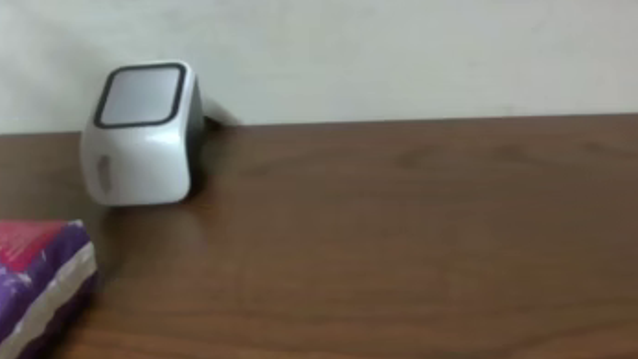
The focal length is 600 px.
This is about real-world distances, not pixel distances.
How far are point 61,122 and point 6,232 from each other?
0.325 m

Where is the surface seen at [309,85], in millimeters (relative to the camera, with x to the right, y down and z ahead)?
(-9, -94, 606)

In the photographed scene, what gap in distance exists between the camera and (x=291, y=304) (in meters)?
0.373

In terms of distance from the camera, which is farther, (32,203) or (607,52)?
(607,52)

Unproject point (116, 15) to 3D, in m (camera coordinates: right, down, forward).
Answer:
(-0.199, -0.161, 0.595)

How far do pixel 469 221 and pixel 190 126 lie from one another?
0.790ft

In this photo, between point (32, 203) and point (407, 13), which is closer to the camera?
point (32, 203)

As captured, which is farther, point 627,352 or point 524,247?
point 524,247

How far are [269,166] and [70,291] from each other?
0.738 ft

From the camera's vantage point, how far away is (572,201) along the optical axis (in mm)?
449

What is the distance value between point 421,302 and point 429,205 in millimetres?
115

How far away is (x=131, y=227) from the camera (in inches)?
18.62

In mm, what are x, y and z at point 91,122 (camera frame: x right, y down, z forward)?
(-189, -47, 497)

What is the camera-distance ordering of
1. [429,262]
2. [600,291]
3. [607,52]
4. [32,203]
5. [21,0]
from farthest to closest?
[21,0] > [607,52] > [32,203] > [429,262] > [600,291]

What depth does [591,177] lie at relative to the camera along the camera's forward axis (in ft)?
1.567

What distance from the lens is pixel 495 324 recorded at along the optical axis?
340mm

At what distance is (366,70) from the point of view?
0.592 meters

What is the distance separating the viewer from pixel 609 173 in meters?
0.481

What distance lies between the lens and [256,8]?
0.574 meters

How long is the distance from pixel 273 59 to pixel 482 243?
29.4 cm

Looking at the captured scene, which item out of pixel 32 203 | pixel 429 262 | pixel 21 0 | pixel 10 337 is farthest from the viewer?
pixel 21 0

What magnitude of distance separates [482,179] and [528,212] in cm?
5.8

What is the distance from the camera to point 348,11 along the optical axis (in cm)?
56.6
